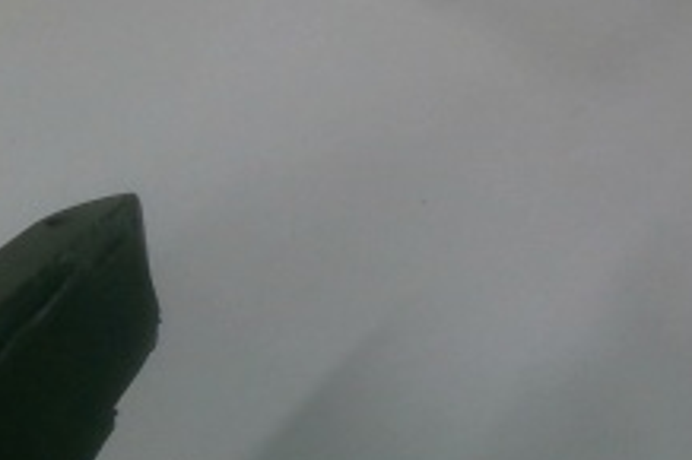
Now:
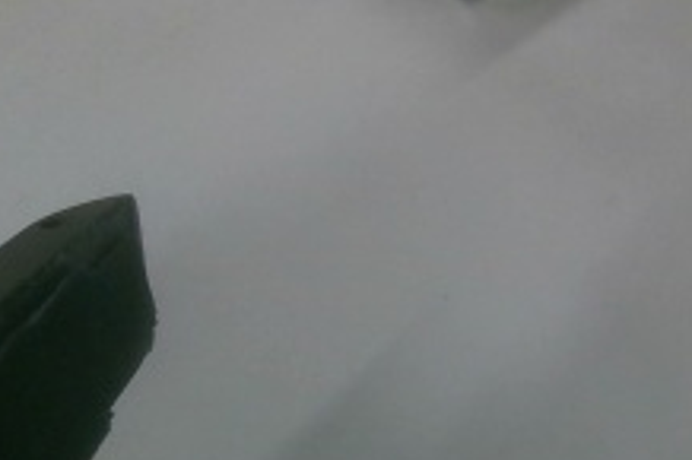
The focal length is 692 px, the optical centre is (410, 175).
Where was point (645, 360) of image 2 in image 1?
[615, 250]
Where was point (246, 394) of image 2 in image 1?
[242, 300]
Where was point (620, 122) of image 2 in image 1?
[586, 47]
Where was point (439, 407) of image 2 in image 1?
[424, 301]
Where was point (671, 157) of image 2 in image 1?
[635, 75]
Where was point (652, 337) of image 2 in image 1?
[620, 231]
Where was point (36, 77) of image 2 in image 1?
[27, 34]
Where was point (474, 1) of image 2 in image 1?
out of view
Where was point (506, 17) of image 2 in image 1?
out of view
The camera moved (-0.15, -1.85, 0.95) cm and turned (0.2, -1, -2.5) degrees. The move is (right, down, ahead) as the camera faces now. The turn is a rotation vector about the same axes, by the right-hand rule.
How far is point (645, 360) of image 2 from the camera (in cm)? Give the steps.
Same point in image 1: (615, 250)
Lens distortion: small
Without the rotation = (615, 250) rotated by (-0.2, 1, 2.5) degrees = (625, 262)
Disparity in y = 262 - 360 = -98 px
Pixels from centre = 262 - 175 = 87 px
Depth = (focal length × move down - pixels from centre × move ahead) / disparity = (692 × (-1.85) - 87 × 0.95) / (-98) = (-1280.2 - 82.65) / (-98) = -1362.85 / (-98) = 13.9 cm
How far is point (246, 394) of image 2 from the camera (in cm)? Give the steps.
Same point in image 1: (242, 300)
Lens distortion: small
Without the rotation = (242, 300) rotated by (-0.2, 1, 2.5) degrees = (249, 295)
Disparity in y = 295 - 394 = -99 px
Pixels from centre = 295 - 175 = 120 px
Depth = (focal length × move down - pixels from centre × move ahead) / disparity = (692 × (-1.85) - 120 × 0.95) / (-99) = (-1280.2 - 114) / (-99) = -1394.2 / (-99) = 14.1 cm
